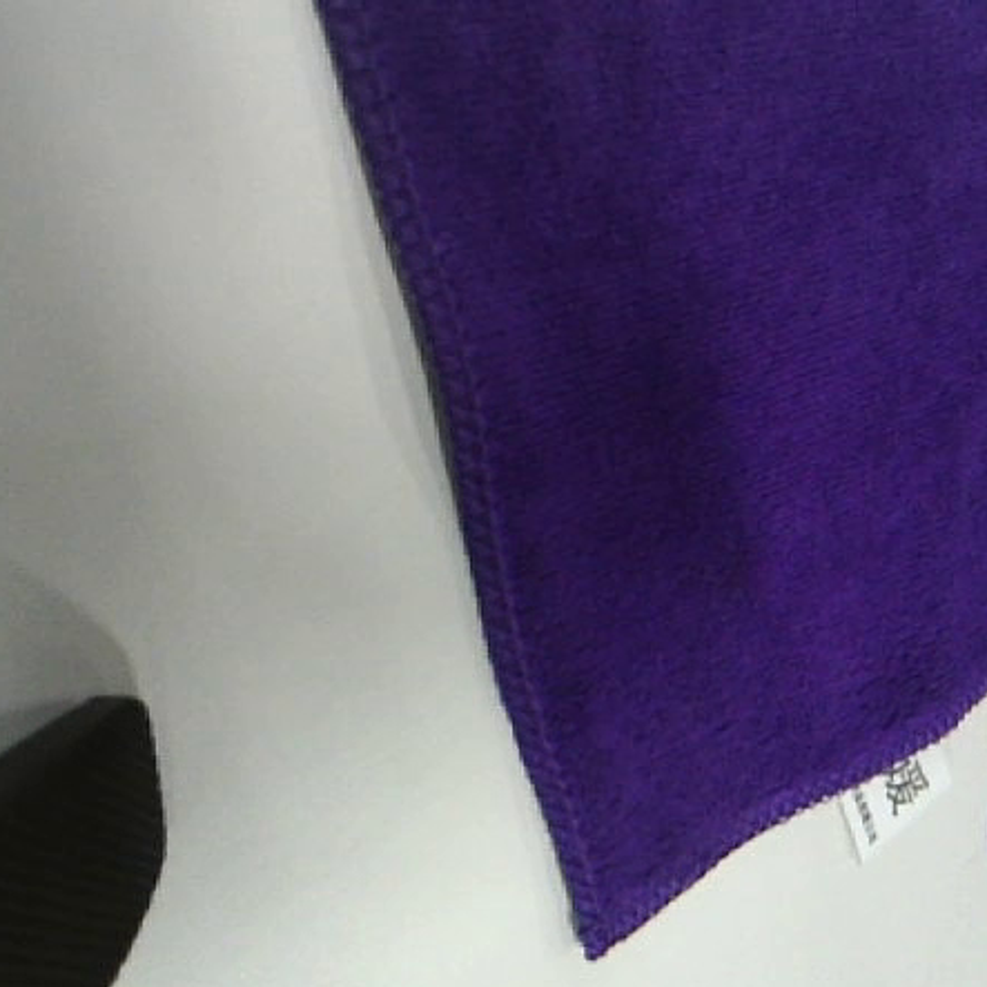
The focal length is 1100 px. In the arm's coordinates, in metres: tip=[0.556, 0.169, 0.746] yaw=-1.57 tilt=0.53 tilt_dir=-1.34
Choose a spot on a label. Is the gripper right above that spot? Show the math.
Label: at (878, 807)
Going straight down, the gripper lands at: (484, 695)
Error right in the picture ~ 0.075 m
Error up in the picture ~ -0.037 m
Picture right, in the arm's axes = (cos(yaw), sin(yaw)) = (cos(-1.57), sin(-1.57)) = (0.001, -1.000)
Picture up, in the arm's axes = (-sin(yaw), cos(yaw)) = (1.000, 0.001)
Move = error right * picture right + error up * picture up = 0.075 * (0.001, -1.000) + (-0.037) * (1.000, 0.001) = (-0.037, -0.075) m
Goal = tip + move = (0.556, 0.169) + (-0.037, -0.075) = (0.519, 0.094) m
Distance to move = sqrt((-0.037)**2 + (-0.075)**2) = 0.084 m
Lined up (within 0.02 m)? 0.084 >= 0.02, so no
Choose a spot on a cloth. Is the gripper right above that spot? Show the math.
Cloth: at (849, 328)
Going straight down, the gripper lands at: (484, 695)
Error right in the picture ~ 0.067 m
Error up in the picture ~ 0.043 m
Picture right, in the arm's axes = (cos(yaw), sin(yaw)) = (cos(-1.57), sin(-1.57)) = (0.001, -1.000)
Picture up, in the arm's axes = (-sin(yaw), cos(yaw)) = (1.000, 0.001)
Move = error right * picture right + error up * picture up = 0.067 * (0.001, -1.000) + 0.043 * (1.000, 0.001) = (0.043, -0.067) m
Goal = tip + move = (0.556, 0.169) + (0.043, -0.067) = (0.599, 0.102) m
Distance to move = sqrt(0.043**2 + (-0.067)**2) = 0.080 m
Lined up (within 0.02 m)? 0.080 >= 0.02, so no
